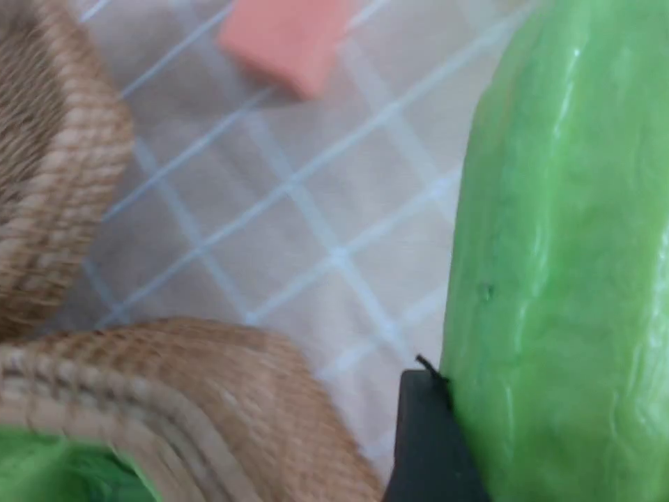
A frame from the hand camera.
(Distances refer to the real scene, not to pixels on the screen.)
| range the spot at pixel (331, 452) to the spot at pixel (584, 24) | 15.2 centimeters. |
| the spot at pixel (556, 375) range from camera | 8.6 centimeters. |
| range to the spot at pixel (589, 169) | 8.7 centimeters. |
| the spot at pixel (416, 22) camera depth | 24.4 centimeters. |
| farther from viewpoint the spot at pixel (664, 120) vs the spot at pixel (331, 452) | The spot at pixel (331, 452). |
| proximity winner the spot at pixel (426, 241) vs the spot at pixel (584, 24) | The spot at pixel (584, 24). |
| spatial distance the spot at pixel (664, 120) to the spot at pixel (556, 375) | 3.6 centimeters. |
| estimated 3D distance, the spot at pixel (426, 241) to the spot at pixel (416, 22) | 8.4 centimeters. |
